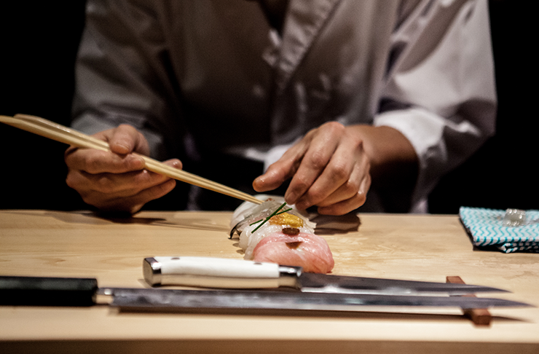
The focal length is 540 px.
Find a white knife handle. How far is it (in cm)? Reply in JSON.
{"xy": [218, 272], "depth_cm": 40.2}
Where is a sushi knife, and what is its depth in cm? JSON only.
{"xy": [285, 277], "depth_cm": 40.7}
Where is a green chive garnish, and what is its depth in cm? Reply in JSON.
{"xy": [268, 218], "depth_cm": 48.1}
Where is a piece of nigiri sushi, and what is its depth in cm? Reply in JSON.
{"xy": [296, 250], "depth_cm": 44.2}
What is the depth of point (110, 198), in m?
0.585
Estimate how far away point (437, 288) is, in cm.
40.7
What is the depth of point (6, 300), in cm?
38.5
